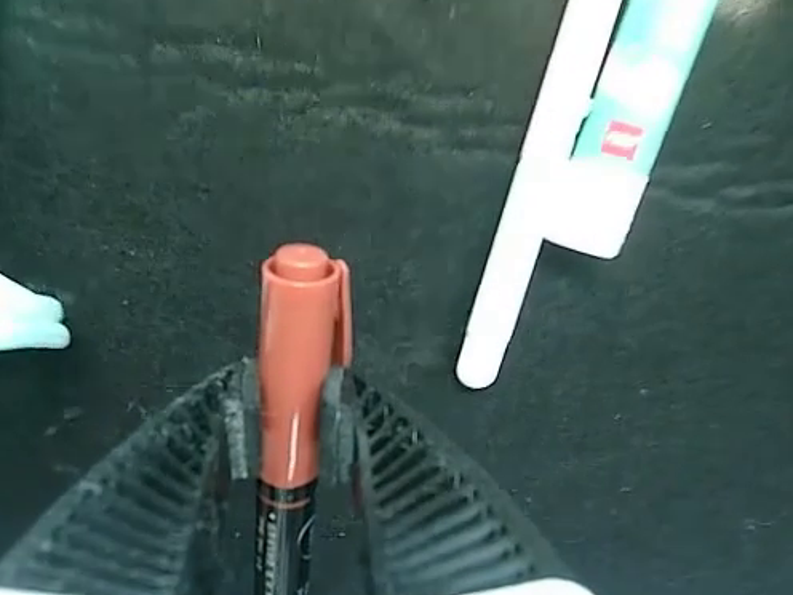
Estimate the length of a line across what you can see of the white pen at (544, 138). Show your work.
Real size ~ 1.4 cm
Edges: (526, 132), (572, 148)
Size in pixels = sqrt((572 - 526)**2 + (148 - 132)**2) = 49 px
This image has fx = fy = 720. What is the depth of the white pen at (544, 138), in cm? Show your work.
Depth = focal length * real size / size in pixels = 720 * 1.4 / 49 = 20.6 cm
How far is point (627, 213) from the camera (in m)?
0.214
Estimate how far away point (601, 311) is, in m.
0.219
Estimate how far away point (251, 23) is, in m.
0.204
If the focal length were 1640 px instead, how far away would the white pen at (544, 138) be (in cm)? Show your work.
Depth = focal length * real size / size in pixels = 1640 * 1.4 / 49 = 46.9 cm
